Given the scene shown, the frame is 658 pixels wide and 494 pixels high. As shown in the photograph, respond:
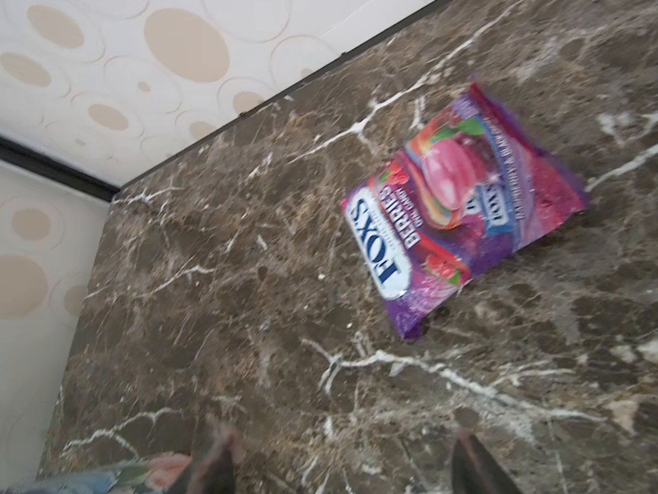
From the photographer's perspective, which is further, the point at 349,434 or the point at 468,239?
the point at 349,434

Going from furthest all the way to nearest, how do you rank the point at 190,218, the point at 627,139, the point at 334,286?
the point at 190,218
the point at 334,286
the point at 627,139

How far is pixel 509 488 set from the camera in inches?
2.87

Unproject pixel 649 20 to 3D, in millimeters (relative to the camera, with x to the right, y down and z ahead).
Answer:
(215, -142, 238)

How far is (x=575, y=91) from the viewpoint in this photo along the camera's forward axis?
0.255 m

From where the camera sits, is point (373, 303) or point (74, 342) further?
point (74, 342)

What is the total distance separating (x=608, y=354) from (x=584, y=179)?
0.104m

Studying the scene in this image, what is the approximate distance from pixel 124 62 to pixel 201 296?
321 millimetres

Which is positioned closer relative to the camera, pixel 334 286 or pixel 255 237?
pixel 334 286

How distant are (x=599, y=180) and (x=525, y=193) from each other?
0.066 m

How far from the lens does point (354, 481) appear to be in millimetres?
274

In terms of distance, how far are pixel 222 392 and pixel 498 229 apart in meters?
0.314

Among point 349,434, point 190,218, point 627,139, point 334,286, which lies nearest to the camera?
point 627,139

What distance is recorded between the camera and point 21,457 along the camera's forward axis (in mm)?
643

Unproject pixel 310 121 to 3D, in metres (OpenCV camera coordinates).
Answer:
(-0.021, -0.138, 0.435)

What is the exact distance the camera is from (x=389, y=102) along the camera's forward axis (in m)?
0.365

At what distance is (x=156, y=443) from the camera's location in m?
0.437

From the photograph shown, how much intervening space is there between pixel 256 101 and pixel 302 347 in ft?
1.214

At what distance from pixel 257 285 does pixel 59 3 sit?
0.388 meters

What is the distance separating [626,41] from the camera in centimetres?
24.4

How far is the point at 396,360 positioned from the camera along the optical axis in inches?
11.09

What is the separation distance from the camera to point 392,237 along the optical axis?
277 millimetres

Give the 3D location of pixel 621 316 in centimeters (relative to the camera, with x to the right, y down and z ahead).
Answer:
(16.6, 3.7, 20.3)
